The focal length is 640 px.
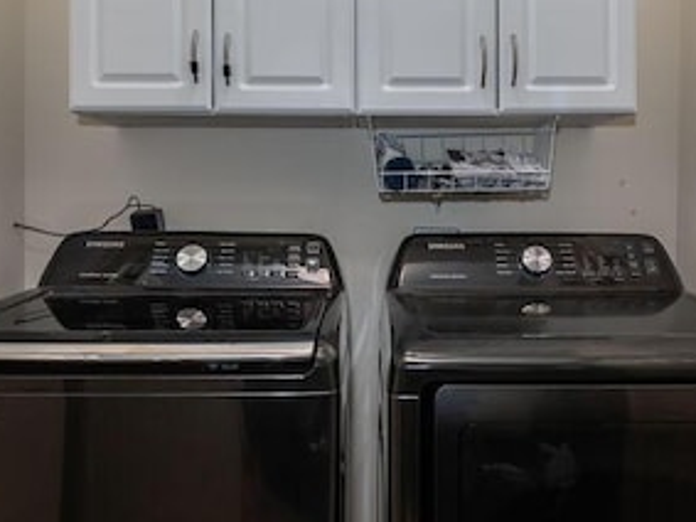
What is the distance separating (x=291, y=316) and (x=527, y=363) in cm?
47

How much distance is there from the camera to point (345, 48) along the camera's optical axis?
1.40 meters

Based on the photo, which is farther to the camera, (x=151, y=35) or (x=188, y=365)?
(x=151, y=35)

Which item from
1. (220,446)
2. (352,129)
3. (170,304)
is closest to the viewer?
(220,446)

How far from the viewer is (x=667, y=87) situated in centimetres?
167

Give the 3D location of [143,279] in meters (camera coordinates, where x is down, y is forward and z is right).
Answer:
(0.04, 1.56, -0.47)

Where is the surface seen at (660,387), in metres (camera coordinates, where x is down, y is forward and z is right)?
(0.19, 0.95, 0.47)

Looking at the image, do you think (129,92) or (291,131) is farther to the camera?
(291,131)

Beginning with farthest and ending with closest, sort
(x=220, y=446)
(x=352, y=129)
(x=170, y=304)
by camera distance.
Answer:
1. (x=352, y=129)
2. (x=170, y=304)
3. (x=220, y=446)

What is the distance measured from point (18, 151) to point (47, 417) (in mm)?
977

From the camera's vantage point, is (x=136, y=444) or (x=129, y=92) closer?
(x=136, y=444)

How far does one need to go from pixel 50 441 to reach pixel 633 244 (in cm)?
129

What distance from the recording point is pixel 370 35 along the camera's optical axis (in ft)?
4.58

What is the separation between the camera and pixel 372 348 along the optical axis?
1.73 meters

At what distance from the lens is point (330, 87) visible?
4.64 ft

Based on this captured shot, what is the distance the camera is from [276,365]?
3.32 ft

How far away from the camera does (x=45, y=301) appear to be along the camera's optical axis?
1.45 metres

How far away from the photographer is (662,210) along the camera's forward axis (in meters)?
1.69

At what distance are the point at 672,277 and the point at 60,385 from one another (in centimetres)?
130

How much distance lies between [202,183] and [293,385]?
89cm

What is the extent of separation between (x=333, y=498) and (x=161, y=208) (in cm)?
101

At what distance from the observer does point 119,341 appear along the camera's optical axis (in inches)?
41.3

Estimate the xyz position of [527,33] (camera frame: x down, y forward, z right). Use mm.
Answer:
(-508, 1375, 402)
